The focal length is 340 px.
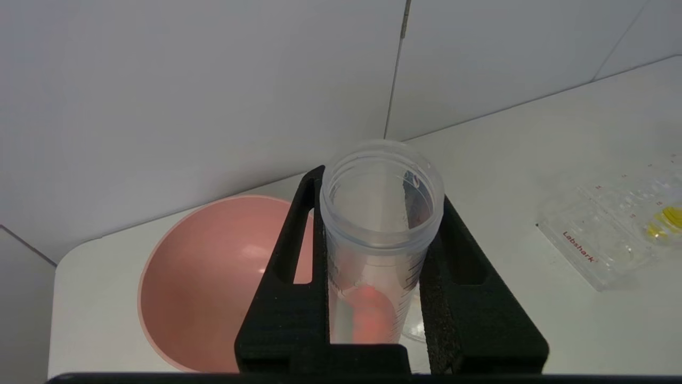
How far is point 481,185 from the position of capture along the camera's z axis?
1.375 ft

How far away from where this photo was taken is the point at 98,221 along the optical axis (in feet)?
1.143

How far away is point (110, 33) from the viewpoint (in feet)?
0.768

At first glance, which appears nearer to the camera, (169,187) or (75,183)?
(75,183)

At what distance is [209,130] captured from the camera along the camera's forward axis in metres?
0.325

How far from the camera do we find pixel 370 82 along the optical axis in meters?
0.363

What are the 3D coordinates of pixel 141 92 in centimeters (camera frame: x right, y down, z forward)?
(-15.6, -7.7, 27.2)

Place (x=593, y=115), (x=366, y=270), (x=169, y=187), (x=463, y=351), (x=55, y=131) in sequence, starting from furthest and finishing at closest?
(x=593, y=115) > (x=169, y=187) > (x=55, y=131) > (x=366, y=270) > (x=463, y=351)

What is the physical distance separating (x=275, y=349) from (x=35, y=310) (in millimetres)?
501

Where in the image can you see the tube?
(381, 234)

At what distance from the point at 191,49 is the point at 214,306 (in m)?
0.221

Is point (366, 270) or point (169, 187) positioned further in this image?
point (169, 187)

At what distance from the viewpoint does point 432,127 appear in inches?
18.41

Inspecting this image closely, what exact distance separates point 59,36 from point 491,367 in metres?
0.297

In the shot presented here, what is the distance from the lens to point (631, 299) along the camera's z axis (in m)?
0.336

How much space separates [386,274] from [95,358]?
0.327m

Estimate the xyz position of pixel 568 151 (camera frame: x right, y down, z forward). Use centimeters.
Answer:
(30.6, -5.0, 45.2)

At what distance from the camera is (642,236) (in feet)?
1.156
